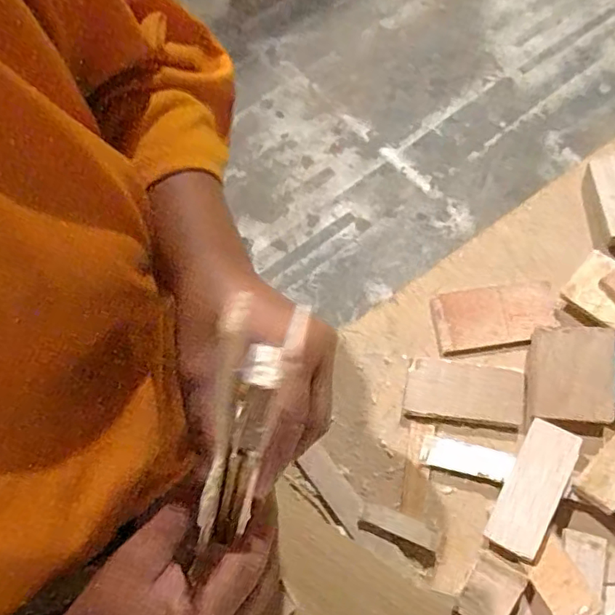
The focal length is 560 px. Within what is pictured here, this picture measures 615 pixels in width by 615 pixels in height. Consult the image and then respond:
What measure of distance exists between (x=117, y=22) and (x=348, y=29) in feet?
5.350

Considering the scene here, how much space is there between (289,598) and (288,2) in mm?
1871

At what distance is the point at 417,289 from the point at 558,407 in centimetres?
14.8

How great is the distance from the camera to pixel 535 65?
157.7 centimetres

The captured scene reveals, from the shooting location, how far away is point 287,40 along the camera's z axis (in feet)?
5.854

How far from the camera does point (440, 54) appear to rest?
64.92 inches

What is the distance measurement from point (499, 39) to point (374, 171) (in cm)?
56.2

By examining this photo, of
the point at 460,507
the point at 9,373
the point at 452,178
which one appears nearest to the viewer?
the point at 9,373

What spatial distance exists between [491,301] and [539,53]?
1.423m

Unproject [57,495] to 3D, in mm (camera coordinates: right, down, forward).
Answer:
(-127, 96, 287)

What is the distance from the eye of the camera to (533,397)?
415 mm

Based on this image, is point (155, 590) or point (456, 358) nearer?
point (155, 590)

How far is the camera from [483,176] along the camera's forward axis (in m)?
1.471

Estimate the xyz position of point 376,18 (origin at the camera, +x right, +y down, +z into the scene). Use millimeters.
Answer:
(213, -873, 1741)

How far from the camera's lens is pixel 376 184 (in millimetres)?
1496

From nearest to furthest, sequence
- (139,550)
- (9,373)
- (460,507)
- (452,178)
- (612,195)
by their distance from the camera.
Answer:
1. (9,373)
2. (139,550)
3. (460,507)
4. (612,195)
5. (452,178)

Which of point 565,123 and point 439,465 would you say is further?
point 565,123

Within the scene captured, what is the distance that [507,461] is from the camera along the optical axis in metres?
0.402

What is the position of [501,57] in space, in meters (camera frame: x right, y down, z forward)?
(0.556, -0.712, 1.603)

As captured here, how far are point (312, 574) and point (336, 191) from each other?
1.210 meters

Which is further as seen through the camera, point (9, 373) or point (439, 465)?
point (439, 465)

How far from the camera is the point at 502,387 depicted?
0.422m

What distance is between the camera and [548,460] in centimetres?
38.9
